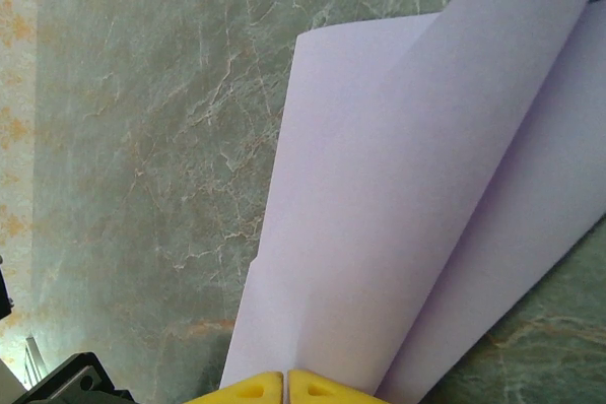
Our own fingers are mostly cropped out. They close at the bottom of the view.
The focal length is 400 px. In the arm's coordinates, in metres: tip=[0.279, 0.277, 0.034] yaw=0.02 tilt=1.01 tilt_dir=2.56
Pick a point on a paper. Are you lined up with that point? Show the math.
Paper: pixel (406, 111)
Where the gripper would land, going straight down: (341, 375)
Offset right in the image ≈ 0.029 m
Offset up in the image ≈ 0.059 m
Image right, in the arm's axes = (cos(yaw), sin(yaw)) = (cos(0.02), sin(0.02)) = (1.000, 0.020)
Image up, in the arm's axes = (-sin(yaw), cos(yaw)) = (-0.020, 1.000)
Move = offset right × image right + offset up × image up = 0.029 × (1.000, 0.020) + 0.059 × (-0.020, 1.000) = (0.028, 0.060) m
Target = tip + move = (0.279, 0.277) + (0.028, 0.060) = (0.307, 0.337) m
Distance to move = √(0.028² + 0.060²) = 0.066 m
Lined up (within 0.02 m)? 0.066 ≥ 0.02, so no
